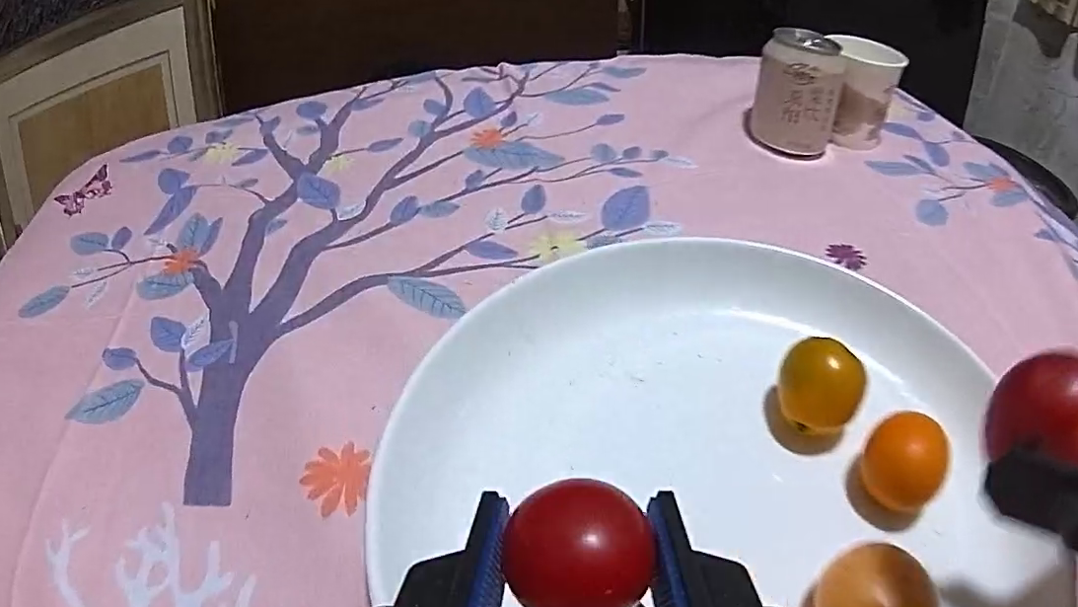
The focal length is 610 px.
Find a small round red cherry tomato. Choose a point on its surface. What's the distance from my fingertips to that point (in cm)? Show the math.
Where the fingertips would meet: pixel (573, 521), depth ≈ 13.1 cm
Small round red cherry tomato: pixel (580, 547), depth ≈ 9.9 cm
Ahead = object depth − fingertip depth = 9.9 − 13.1 = -3.2 cm
Right of the fingertips ≈ 0.1 cm
Down from the fingertips ≈ -0.4 cm
Total distance = √(ahead² + right² + down²) = √((-3.2)² + 0.1² + (-0.4)²) = 3.2 cm
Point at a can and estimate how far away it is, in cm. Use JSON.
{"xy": [799, 65], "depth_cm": 37.4}
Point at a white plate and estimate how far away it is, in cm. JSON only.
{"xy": [629, 364], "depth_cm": 25.3}
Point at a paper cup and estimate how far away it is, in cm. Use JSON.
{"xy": [876, 65], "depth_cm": 38.5}
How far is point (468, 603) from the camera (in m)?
0.09
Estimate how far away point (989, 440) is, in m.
0.12
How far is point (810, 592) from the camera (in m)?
0.19
